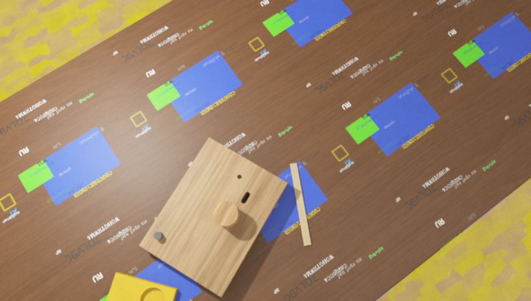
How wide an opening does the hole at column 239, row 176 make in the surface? 0.7 cm
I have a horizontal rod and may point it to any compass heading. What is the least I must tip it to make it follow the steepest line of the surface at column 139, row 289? 1°
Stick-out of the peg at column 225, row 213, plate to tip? 3.5 cm
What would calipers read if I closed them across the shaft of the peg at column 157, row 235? 1.1 cm
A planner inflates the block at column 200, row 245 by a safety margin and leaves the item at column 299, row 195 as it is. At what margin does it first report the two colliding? 1.1 cm
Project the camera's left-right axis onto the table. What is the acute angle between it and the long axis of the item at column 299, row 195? 81°
